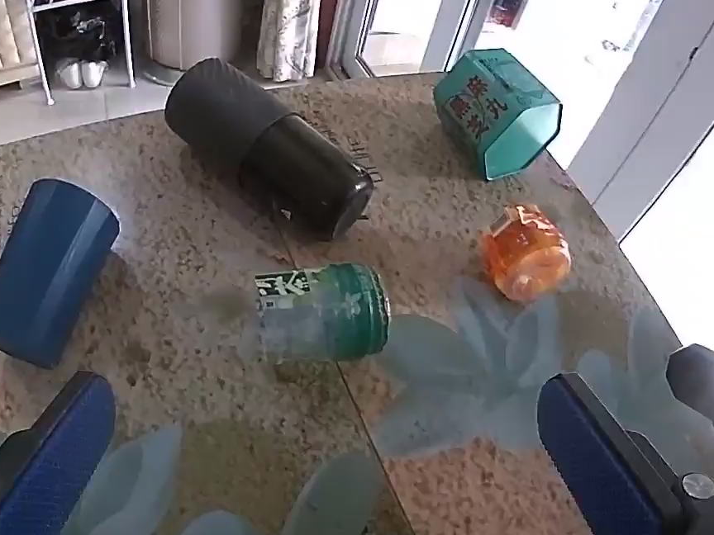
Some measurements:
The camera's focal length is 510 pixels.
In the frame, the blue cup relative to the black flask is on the left.
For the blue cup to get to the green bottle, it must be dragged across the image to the right.
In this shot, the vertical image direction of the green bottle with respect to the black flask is down.
